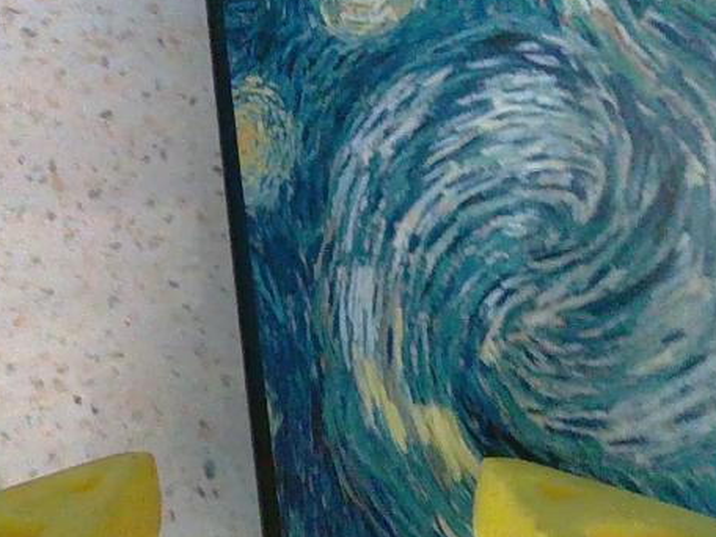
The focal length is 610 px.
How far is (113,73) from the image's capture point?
17.4 centimetres

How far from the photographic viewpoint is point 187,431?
0.557 ft

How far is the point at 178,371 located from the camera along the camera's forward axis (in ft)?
0.56

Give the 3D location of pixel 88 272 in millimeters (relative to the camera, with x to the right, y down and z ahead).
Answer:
(-76, 1, 167)

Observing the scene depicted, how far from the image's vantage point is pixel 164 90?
17.7cm

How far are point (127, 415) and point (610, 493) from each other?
130mm

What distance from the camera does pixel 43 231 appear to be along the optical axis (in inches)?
6.47

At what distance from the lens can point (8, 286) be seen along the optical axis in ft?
0.53

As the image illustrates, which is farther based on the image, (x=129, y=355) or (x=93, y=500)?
(x=129, y=355)

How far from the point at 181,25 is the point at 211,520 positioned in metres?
0.15

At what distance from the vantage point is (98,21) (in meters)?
0.17

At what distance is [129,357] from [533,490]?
123mm

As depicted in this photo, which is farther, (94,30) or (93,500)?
(94,30)

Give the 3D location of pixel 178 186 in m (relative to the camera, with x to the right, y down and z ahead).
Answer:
(-0.053, -0.024, 0.176)

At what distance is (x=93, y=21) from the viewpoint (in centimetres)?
17.4

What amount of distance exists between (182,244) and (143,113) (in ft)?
0.13

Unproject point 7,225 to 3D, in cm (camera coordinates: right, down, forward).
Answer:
(-9.8, -1.2, 16.2)

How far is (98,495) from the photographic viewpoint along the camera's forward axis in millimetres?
73

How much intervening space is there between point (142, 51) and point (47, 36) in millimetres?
27
